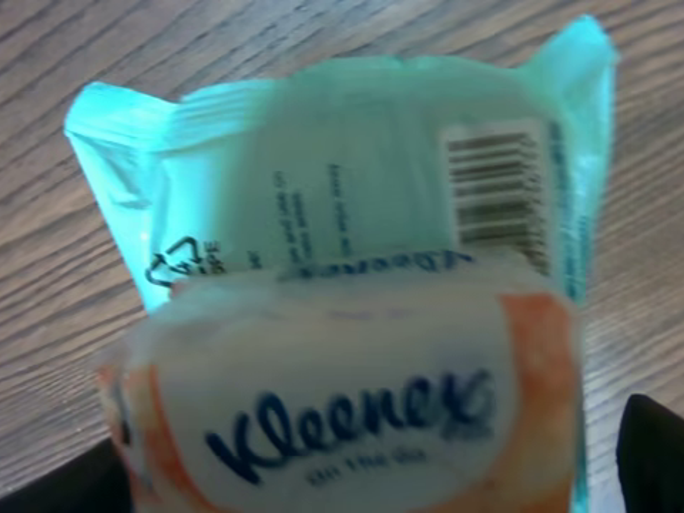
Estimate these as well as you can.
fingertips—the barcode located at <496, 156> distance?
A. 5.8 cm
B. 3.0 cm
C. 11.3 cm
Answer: A.
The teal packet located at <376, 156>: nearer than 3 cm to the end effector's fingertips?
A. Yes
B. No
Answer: B.
